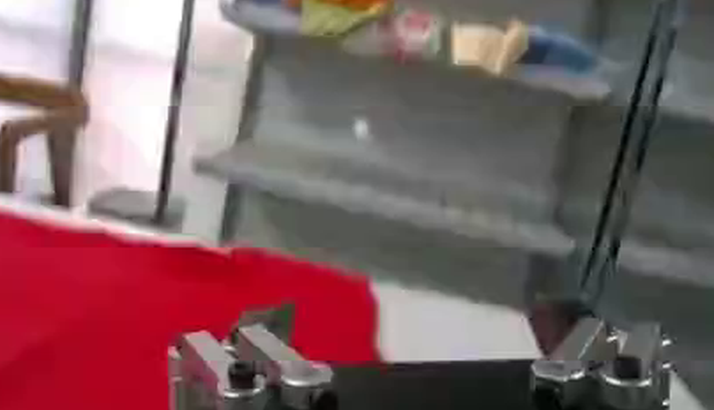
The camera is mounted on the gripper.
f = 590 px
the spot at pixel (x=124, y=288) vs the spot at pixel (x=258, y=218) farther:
The spot at pixel (x=258, y=218)
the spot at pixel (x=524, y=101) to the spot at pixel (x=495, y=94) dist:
0.2 ft
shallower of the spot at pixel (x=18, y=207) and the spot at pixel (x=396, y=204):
The spot at pixel (x=18, y=207)
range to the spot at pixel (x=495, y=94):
4.2 ft
